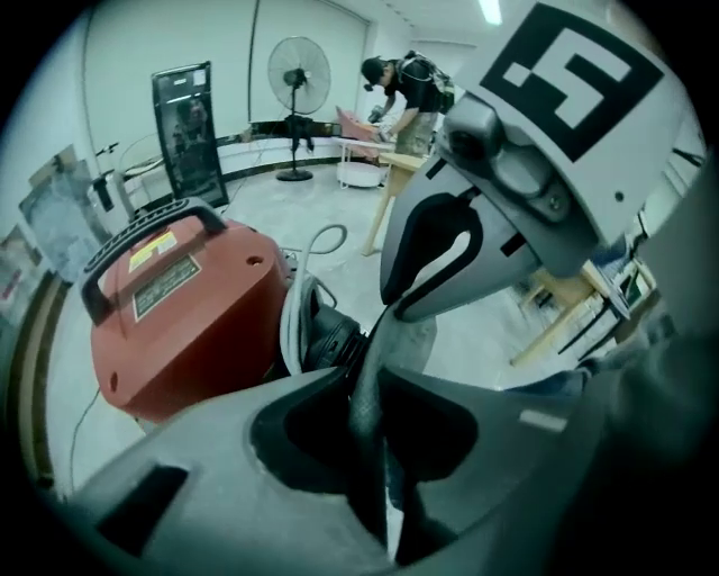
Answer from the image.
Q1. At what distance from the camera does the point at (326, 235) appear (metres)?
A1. 0.929 m.

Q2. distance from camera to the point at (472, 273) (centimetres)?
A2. 8.6 cm.

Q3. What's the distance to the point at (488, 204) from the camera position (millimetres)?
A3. 74 mm.

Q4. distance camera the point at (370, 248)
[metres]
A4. 0.822 m.

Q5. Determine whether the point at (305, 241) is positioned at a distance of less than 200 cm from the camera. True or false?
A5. True.

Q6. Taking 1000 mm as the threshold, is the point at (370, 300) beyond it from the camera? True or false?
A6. False.

